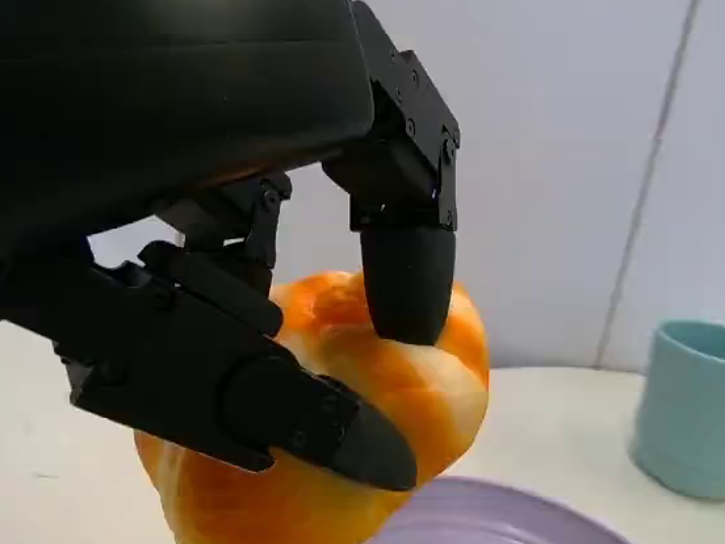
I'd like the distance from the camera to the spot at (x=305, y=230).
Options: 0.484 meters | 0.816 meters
0.484 meters
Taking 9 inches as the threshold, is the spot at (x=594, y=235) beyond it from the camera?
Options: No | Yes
Yes
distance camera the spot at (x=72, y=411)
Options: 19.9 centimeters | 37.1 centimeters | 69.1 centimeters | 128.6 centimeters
37.1 centimeters
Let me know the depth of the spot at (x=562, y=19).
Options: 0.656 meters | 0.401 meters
0.401 meters
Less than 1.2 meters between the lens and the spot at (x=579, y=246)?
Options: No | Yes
Yes
